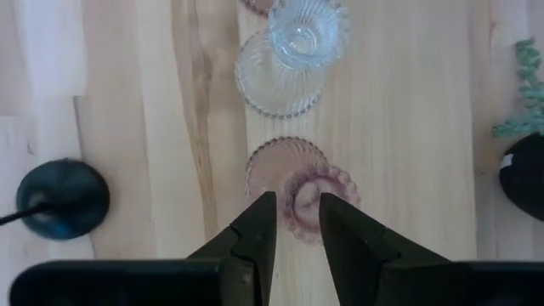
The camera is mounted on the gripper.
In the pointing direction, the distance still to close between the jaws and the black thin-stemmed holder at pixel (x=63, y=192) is 4.0in.
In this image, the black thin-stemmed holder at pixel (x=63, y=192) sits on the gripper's left.
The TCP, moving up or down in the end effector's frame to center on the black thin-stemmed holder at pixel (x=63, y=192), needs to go 1.9in down.
